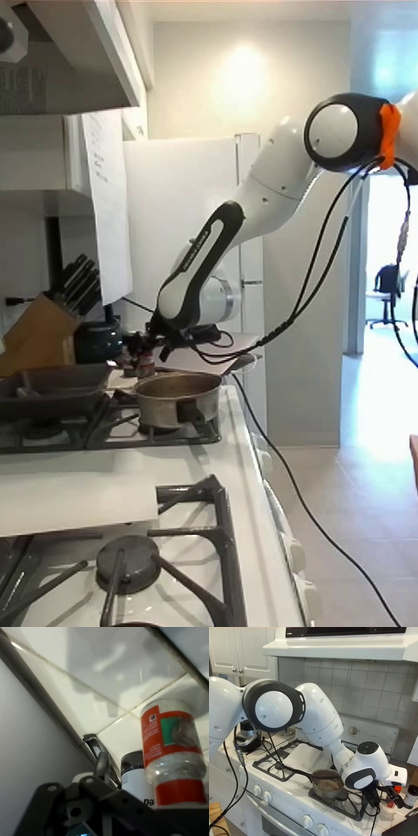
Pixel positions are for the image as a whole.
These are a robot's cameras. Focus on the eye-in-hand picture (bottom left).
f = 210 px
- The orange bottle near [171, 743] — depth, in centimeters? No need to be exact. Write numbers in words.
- fifteen centimetres
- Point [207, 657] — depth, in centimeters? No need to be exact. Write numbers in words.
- fourteen centimetres
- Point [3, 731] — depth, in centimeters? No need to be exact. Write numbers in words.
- eighteen centimetres
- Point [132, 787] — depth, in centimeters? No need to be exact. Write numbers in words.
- twenty-two centimetres
